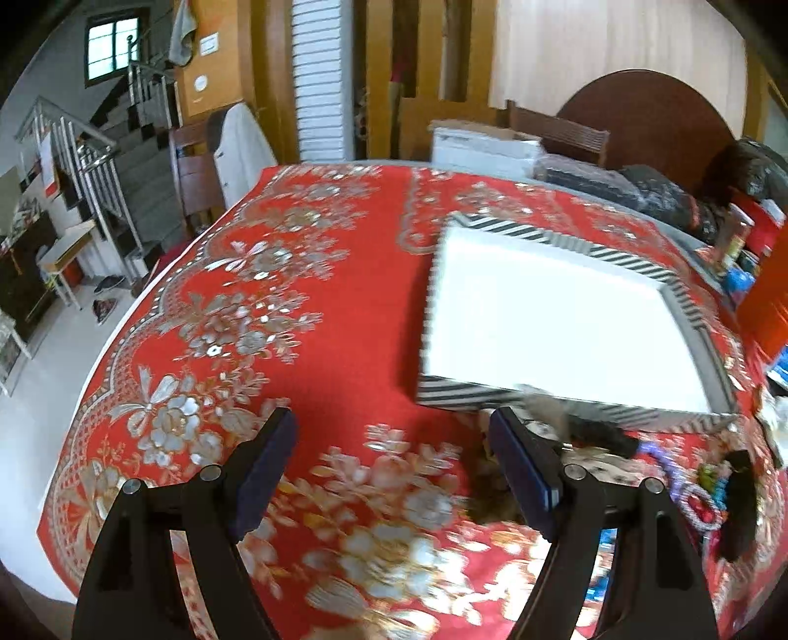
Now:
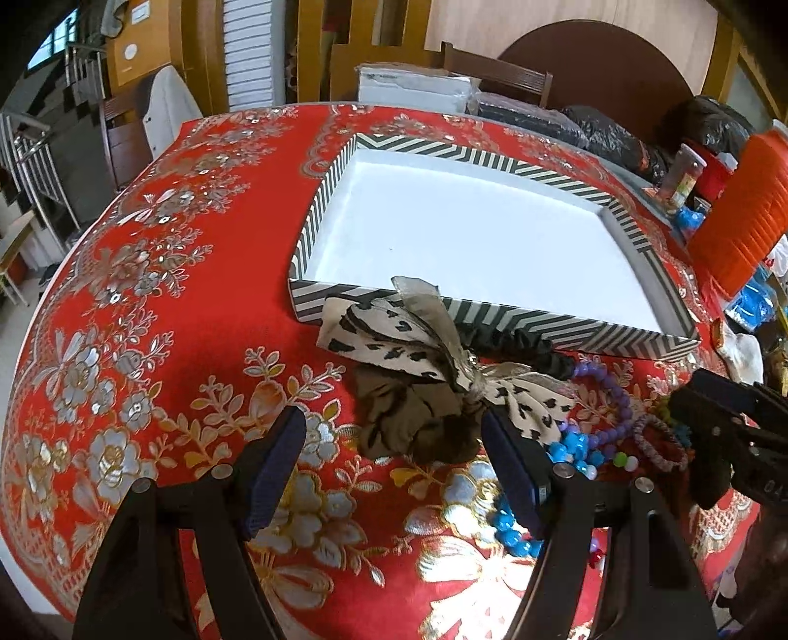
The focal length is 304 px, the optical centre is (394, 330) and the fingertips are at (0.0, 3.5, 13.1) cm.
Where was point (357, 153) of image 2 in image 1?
[453, 231]
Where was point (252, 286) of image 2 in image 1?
[369, 364]
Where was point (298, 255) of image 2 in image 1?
[428, 349]
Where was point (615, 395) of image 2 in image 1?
[667, 468]
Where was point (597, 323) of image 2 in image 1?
[658, 410]
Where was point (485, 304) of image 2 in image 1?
[579, 400]
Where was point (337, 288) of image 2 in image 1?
[466, 385]
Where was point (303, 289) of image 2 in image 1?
[432, 383]
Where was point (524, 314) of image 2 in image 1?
[606, 407]
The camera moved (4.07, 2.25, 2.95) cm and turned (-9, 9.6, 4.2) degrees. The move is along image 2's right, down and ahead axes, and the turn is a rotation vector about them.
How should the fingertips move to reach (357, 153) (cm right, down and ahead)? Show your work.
In image 1: (453, 231)
Lens distortion: too large to triangulate
Depth by eye ~ 27.8 cm
Right of the camera ~ -3.9 cm
Down from the camera ~ -18.6 cm
From the fingertips = (right, down, depth) - fingertips = (-3.9, -18.6, 27.8) - (0.0, 3.5, 13.1) = (-3.9, -22.1, 14.7) cm
Between the fingers? no
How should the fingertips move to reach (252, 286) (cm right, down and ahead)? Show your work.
In image 1: (369, 364)
Lens distortion: too large to triangulate
Depth by eye ~ 18.8 cm
Right of the camera ~ -9.6 cm
Down from the camera ~ -3.0 cm
From the fingertips = (right, down, depth) - fingertips = (-9.6, -3.0, 18.8) - (0.0, 3.5, 13.1) = (-9.6, -6.5, 5.7) cm
Between the fingers? no
